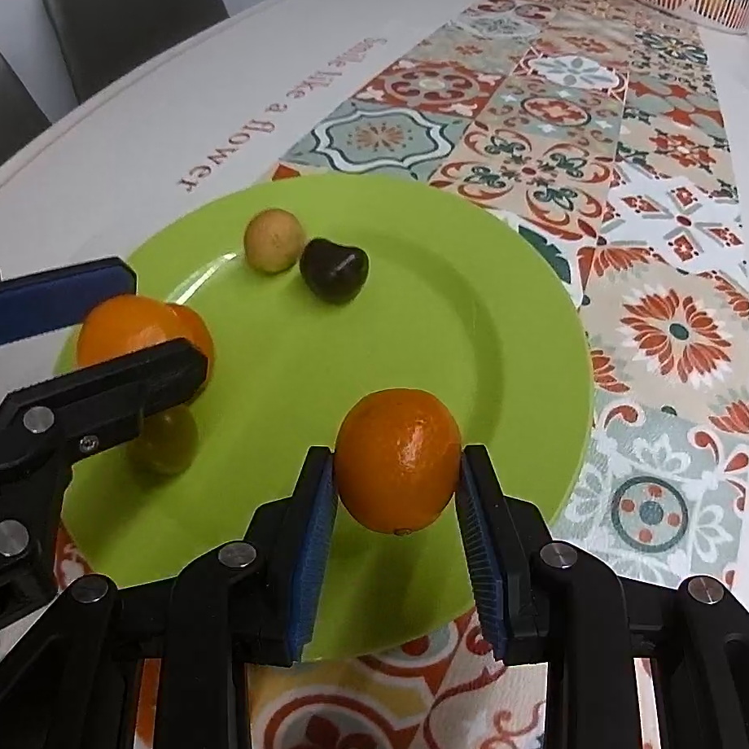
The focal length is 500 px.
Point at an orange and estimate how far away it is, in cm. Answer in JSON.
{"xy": [129, 329], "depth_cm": 12.7}
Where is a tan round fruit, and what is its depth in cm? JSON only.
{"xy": [273, 239], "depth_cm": 21.6}
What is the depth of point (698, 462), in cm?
16.8
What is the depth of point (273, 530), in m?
0.089
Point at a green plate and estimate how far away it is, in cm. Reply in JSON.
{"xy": [455, 286], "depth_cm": 21.4}
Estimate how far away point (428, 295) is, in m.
0.217
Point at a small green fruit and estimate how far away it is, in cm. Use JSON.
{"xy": [164, 443], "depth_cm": 15.7}
